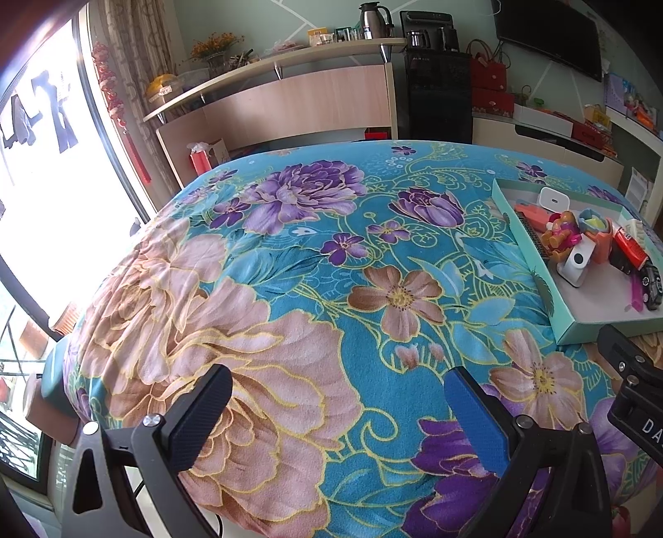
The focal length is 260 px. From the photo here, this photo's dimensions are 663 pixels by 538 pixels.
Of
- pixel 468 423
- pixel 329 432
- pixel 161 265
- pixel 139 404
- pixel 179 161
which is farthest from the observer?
pixel 179 161

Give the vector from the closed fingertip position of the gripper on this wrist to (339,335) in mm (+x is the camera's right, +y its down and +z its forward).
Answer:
(2, -3, 53)

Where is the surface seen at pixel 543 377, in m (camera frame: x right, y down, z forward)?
(0.148, 0.061, 0.129)

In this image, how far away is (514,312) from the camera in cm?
16.8

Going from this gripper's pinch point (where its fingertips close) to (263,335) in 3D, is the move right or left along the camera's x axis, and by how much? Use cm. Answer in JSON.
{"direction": "left", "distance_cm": 5.7}

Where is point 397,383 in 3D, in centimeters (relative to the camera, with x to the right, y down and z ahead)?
(3.9, 5.9, 15.3)

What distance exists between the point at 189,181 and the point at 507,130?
1865mm

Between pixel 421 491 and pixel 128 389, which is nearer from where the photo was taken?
pixel 421 491

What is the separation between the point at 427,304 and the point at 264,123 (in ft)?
5.418

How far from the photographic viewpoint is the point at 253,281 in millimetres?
237

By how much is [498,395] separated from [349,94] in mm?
1542

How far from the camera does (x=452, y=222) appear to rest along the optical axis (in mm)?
258

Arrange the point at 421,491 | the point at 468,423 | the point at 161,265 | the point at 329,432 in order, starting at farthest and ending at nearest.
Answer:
1. the point at 161,265
2. the point at 329,432
3. the point at 421,491
4. the point at 468,423

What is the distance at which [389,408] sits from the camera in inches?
5.63

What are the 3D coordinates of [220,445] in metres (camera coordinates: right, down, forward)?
(-0.080, 0.105, 0.139)

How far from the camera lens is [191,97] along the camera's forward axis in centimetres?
110.0

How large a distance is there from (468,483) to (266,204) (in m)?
0.378

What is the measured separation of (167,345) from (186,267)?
10.8 cm

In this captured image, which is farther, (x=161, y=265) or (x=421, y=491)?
(x=161, y=265)

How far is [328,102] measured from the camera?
3.852 feet

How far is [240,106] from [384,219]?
159.7 cm

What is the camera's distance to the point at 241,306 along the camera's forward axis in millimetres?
218

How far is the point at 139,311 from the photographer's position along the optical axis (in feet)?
0.773

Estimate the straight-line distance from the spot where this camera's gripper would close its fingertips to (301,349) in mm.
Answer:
56

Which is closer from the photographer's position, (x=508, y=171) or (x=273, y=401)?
(x=273, y=401)

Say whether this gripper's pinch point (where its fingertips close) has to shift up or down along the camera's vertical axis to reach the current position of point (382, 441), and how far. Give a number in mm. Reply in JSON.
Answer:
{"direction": "down", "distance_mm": 54}

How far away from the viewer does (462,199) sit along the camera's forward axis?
0.941ft
